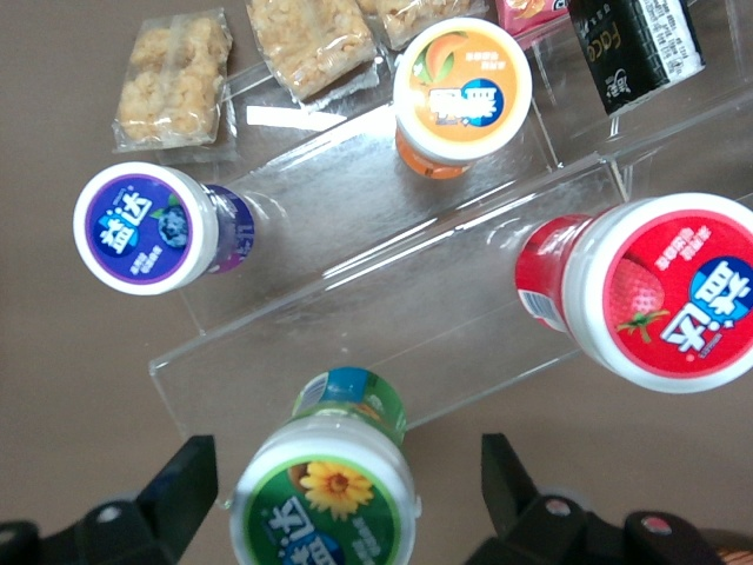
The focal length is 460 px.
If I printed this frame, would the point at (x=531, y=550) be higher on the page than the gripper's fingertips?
No.

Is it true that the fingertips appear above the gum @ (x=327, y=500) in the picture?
Yes.

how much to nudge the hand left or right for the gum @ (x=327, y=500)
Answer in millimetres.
I need to move sideways to line up with the gum @ (x=327, y=500), and the move is 5 mm left.

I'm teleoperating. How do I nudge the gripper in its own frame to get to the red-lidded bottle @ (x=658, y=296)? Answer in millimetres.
The arm brings its fingertips to the red-lidded bottle @ (x=658, y=296) by translating the gripper 84 mm right, 54 mm up and 27 mm back.

